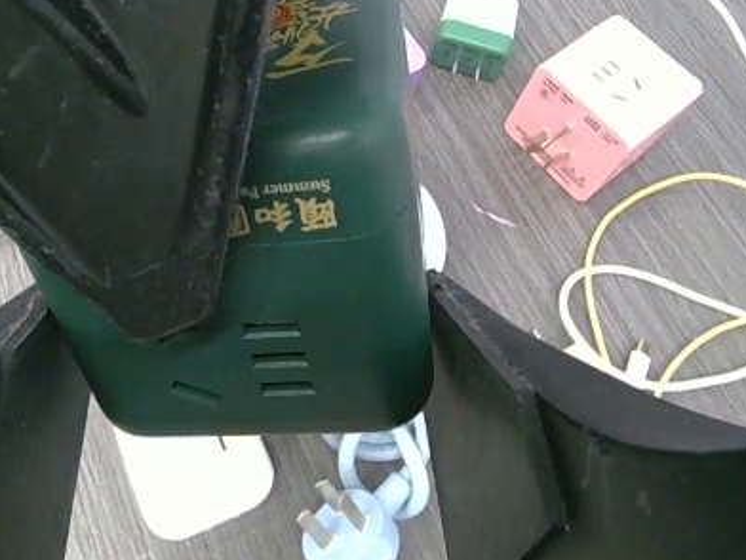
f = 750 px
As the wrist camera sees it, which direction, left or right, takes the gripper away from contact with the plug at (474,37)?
left
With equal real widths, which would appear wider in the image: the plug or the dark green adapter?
the dark green adapter
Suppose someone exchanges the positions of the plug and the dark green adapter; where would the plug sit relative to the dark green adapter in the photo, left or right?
left
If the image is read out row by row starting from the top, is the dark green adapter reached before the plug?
no
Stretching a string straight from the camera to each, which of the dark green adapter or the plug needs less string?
the dark green adapter
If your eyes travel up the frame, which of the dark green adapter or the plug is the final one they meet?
the plug
